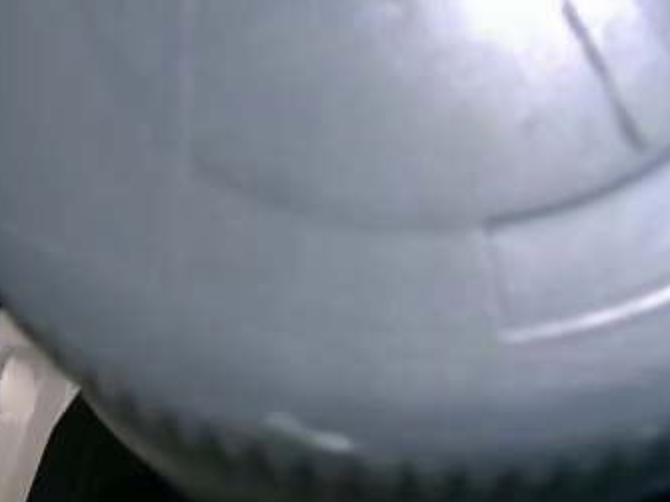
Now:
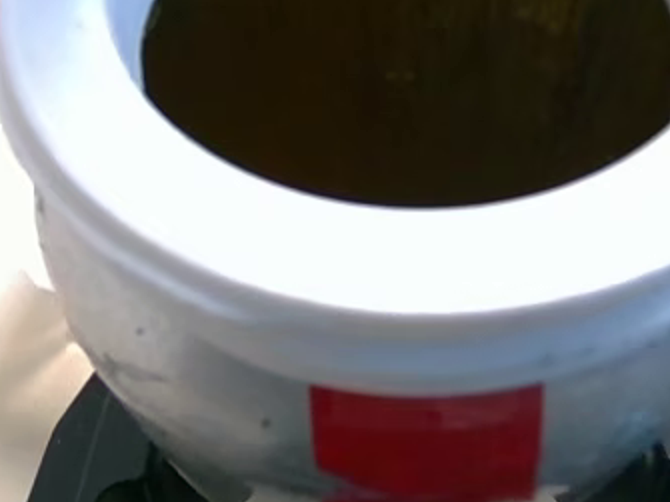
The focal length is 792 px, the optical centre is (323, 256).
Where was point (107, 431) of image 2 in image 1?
on the gripper
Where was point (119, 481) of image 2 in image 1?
on the gripper
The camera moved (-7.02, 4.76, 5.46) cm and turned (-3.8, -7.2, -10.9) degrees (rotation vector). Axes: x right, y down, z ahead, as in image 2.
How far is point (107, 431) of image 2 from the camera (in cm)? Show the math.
In image 1: it moves with the camera, so can't triangulate
Depth ~ 8.9 cm
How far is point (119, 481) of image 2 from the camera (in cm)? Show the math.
In image 1: it moves with the camera, so can't triangulate
Depth ~ 8.2 cm
